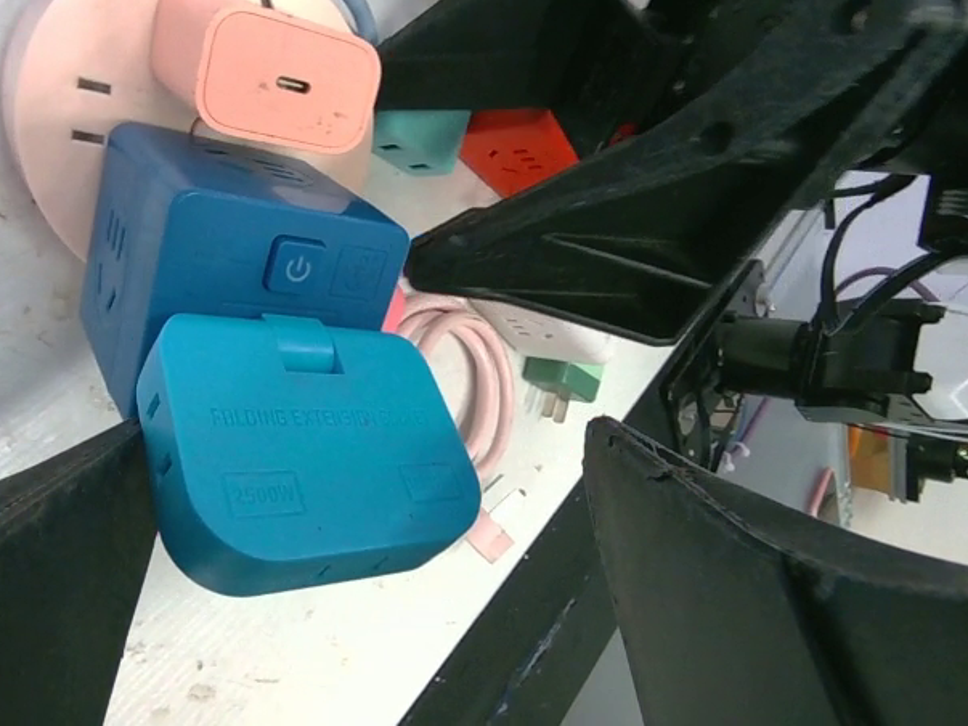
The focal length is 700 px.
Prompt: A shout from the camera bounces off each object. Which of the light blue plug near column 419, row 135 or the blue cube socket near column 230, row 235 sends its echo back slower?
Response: The light blue plug

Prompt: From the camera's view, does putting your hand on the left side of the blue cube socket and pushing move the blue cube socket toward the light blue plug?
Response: Yes

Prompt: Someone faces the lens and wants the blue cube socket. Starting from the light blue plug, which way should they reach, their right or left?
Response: Right

